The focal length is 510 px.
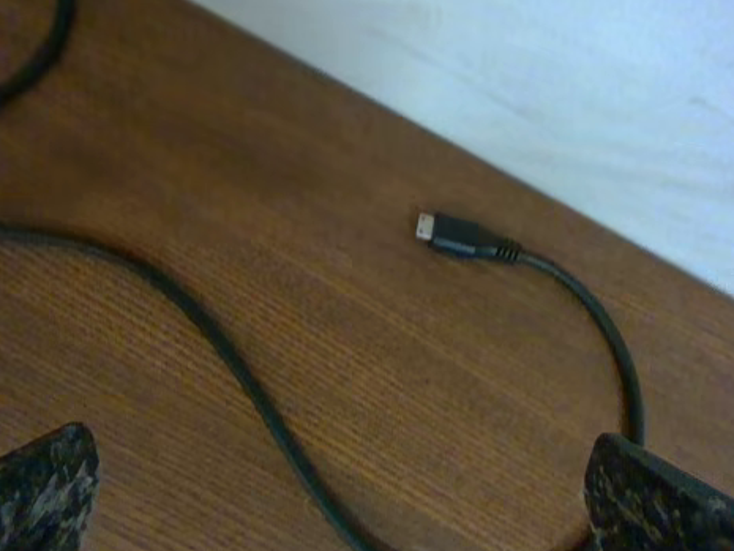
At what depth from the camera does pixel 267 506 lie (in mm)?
190

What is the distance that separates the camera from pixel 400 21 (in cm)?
23.9

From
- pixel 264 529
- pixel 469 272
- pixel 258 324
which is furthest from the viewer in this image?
pixel 469 272

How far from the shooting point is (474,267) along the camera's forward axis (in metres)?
0.234

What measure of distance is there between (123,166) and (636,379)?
24.4 cm

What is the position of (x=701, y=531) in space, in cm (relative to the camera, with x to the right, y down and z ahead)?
(4.5, 3.4, 6.9)

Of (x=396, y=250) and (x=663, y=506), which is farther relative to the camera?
(x=396, y=250)

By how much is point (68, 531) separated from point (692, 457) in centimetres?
24.2

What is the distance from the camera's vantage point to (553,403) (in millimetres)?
222

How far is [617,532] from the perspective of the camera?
88mm

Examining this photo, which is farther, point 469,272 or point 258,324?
point 469,272

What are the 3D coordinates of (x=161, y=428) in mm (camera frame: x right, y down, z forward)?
(-78, 58, 191)

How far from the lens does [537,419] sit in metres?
0.219

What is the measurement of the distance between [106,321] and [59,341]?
0.061 ft

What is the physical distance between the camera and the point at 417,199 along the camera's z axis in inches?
9.38

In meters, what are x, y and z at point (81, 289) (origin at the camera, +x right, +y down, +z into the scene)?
(-0.114, 0.006, 0.201)

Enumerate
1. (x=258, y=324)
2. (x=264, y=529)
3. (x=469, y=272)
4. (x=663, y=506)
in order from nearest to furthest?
(x=663, y=506), (x=264, y=529), (x=258, y=324), (x=469, y=272)

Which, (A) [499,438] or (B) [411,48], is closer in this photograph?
(A) [499,438]

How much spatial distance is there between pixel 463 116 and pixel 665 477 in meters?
0.198

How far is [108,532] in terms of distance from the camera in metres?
0.178

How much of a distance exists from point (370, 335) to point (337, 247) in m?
0.041

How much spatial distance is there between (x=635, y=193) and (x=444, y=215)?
90mm

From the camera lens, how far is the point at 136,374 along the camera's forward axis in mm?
195
